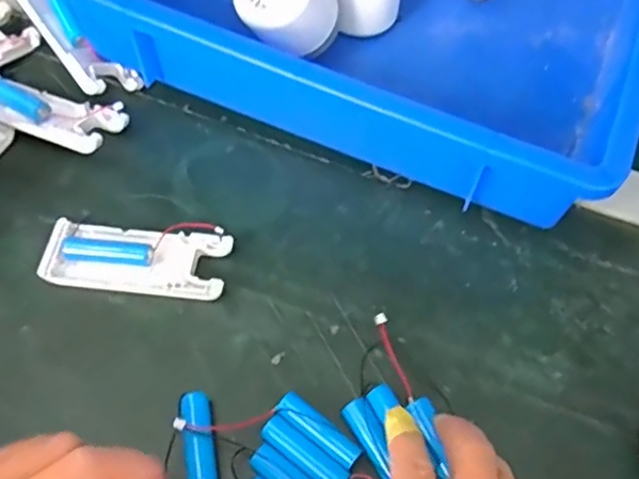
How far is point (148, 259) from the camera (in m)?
0.35
